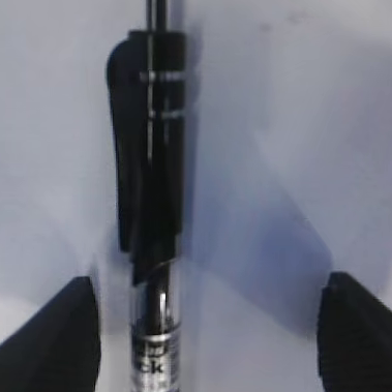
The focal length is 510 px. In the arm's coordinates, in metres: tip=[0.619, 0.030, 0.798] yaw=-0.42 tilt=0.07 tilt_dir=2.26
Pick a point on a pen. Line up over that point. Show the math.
Pen: at (154, 234)
Where the gripper would land: (205, 286)
Error right in the image: about -0.010 m
Error up in the image: about 0.017 m
Image right, in the arm's axes = (cos(yaw), sin(yaw)) = (cos(-0.42), sin(-0.42)) = (0.913, -0.408)
Image up, in the arm's axes = (-sin(yaw), cos(yaw)) = (0.408, 0.913)
Move = error right * image right + error up * image up = -0.010 * (0.913, -0.408) + 0.017 * (0.408, 0.913) = (-0.002, 0.020) m
New position = tip + move = (0.619, 0.030) + (-0.002, 0.020) = (0.617, 0.050) m
Distance to move = sqrt((-0.002)^2 + 0.020^2) = 0.02010 m
Lined up to begin with (within 0.02 m)? 0.02010 >= 0.02, so no
